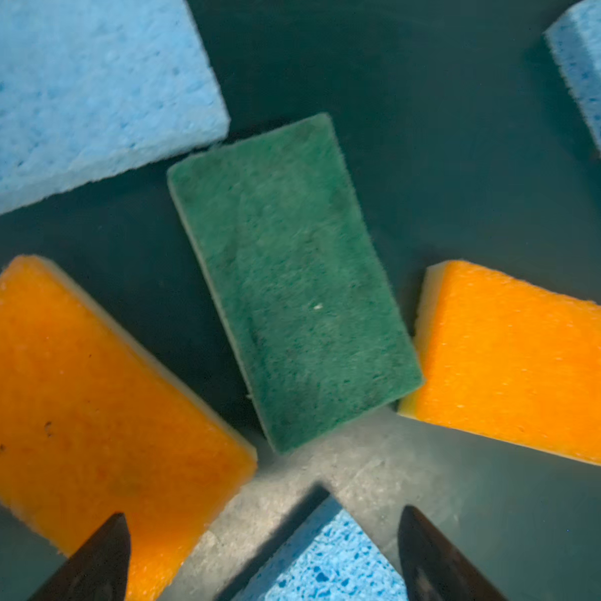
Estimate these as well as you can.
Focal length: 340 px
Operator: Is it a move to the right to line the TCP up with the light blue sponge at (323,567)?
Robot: yes
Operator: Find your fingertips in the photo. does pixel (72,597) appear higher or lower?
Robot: lower
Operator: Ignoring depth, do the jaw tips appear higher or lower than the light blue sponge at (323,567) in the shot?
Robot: higher
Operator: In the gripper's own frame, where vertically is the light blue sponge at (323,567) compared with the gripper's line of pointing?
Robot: down by 2.4 inches
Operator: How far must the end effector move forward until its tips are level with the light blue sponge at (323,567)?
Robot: 0.7 inches
